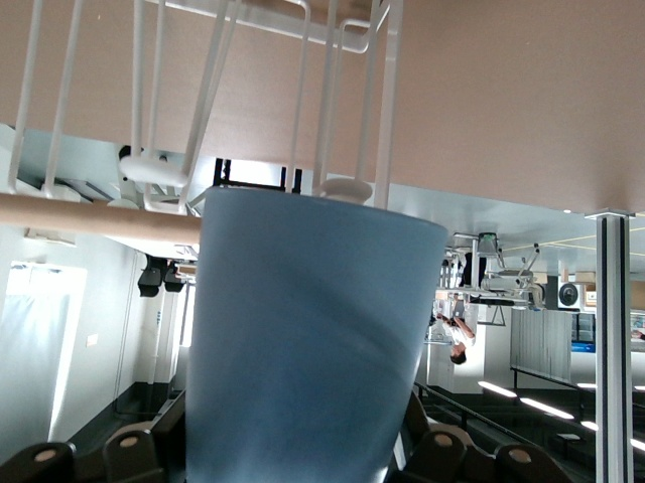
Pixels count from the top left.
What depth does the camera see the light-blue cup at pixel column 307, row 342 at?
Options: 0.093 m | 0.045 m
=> 0.093 m
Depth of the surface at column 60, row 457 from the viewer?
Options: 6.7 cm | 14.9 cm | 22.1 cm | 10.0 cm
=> 10.0 cm
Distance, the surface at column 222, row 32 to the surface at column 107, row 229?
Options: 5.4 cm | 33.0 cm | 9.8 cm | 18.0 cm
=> 18.0 cm
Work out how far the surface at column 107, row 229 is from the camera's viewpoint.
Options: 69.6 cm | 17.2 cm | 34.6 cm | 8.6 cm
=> 17.2 cm
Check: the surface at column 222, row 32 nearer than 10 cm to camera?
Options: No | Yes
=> No
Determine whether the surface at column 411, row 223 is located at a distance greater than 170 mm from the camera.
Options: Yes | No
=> No
